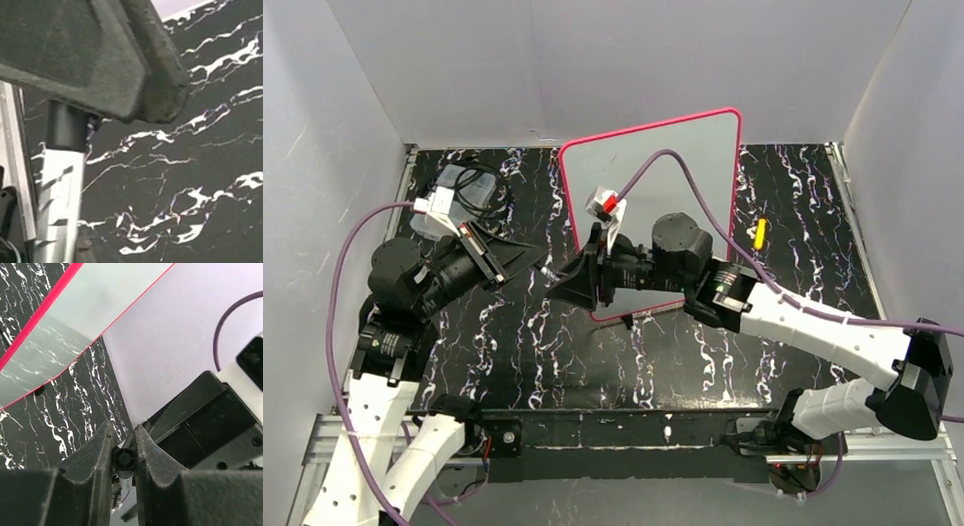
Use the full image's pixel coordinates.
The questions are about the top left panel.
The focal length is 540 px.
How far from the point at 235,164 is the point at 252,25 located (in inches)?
7.13

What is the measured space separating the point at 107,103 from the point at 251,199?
15.50 inches

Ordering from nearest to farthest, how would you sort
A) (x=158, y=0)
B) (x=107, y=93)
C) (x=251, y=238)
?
(x=107, y=93), (x=251, y=238), (x=158, y=0)

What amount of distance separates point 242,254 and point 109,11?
377 millimetres

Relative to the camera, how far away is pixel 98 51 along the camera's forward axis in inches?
4.71

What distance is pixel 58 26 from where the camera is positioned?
0.404 feet

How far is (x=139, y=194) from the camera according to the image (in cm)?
52.4

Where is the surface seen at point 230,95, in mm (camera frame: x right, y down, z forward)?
(97, -35, 567)

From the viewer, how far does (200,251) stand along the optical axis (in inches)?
18.57

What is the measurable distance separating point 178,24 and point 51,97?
54.6 cm

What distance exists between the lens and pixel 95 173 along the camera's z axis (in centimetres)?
55.3

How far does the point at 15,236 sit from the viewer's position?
534 millimetres

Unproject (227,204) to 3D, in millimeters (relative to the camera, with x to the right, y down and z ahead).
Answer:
(84, 66, 492)

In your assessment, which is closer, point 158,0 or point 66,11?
point 66,11

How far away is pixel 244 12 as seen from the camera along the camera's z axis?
0.633m

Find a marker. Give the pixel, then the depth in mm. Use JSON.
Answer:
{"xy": [52, 246], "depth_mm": 125}

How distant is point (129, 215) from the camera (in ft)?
1.682

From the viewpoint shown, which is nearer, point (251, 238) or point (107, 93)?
point (107, 93)
